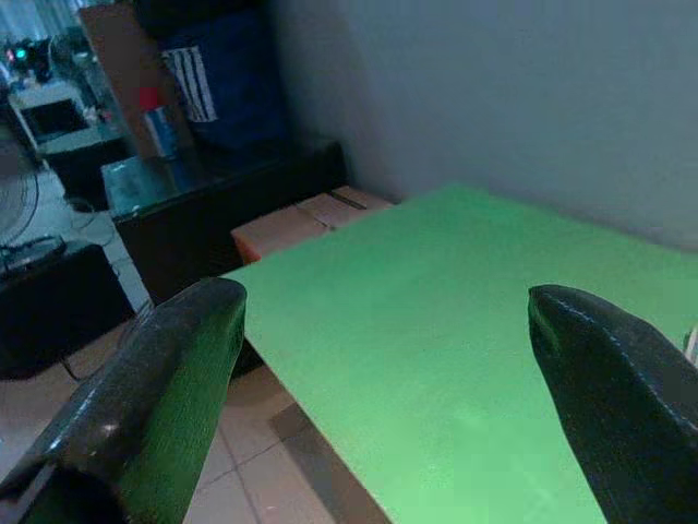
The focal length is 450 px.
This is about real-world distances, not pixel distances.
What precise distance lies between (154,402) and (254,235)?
0.820 metres

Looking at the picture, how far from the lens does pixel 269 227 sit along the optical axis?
87.7cm

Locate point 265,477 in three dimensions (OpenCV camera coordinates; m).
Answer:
(-0.169, 0.416, 0.854)

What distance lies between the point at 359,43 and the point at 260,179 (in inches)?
12.69

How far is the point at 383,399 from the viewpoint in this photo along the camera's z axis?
0.365m

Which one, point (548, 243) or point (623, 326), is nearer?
point (623, 326)

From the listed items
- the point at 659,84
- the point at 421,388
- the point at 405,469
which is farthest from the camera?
the point at 659,84

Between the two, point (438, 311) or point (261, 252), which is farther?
point (261, 252)

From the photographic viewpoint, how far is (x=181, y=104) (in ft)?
3.491

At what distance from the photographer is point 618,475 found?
70mm

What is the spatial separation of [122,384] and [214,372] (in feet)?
0.074

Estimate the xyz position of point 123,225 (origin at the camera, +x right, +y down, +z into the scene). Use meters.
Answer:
(-0.418, -0.069, 0.800)

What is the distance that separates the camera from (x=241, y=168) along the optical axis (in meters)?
0.919

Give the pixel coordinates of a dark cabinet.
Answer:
[208, 175]

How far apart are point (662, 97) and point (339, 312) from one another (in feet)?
1.317

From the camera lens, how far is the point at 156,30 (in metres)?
0.935

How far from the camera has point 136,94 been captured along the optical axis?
101.1 centimetres

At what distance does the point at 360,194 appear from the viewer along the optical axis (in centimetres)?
94.8
